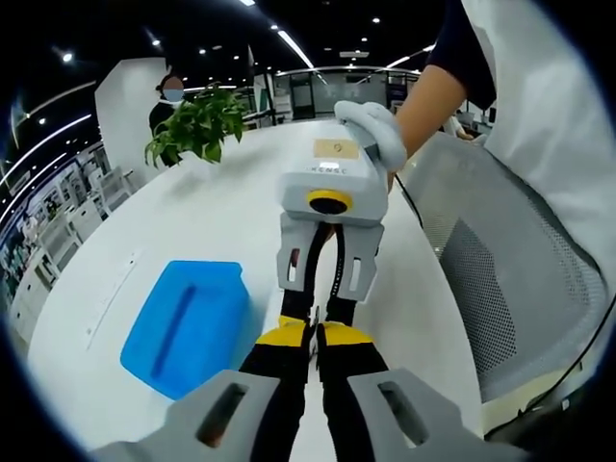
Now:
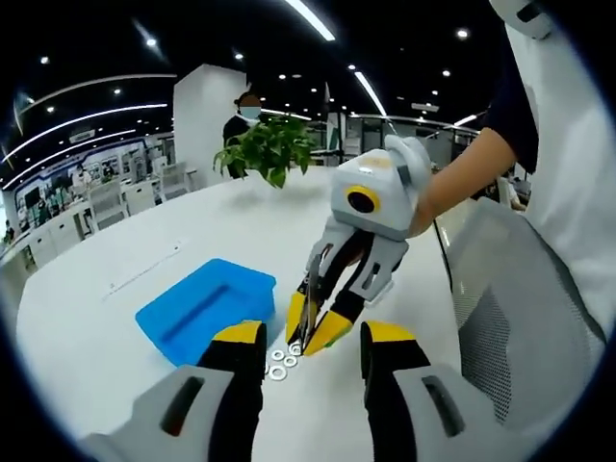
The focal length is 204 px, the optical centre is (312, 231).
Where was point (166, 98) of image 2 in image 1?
[89, 108]
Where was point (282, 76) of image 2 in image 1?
[202, 51]
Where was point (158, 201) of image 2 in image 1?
[104, 216]
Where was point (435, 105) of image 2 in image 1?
[365, 51]
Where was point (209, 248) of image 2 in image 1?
[163, 251]
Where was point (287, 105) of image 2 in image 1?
[210, 78]
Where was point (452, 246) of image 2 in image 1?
[410, 182]
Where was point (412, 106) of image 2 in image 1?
[340, 55]
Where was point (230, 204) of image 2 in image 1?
[172, 195]
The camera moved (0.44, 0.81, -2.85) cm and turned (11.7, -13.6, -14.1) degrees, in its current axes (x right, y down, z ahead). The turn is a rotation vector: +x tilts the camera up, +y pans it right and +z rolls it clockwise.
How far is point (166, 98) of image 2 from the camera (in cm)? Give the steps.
Same point in image 1: (89, 108)
Lens distortion: too large to triangulate
Depth ~ 306.9 cm
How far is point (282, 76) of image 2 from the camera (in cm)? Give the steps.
Same point in image 1: (202, 51)
Lens distortion: too large to triangulate
Depth ~ 348.2 cm
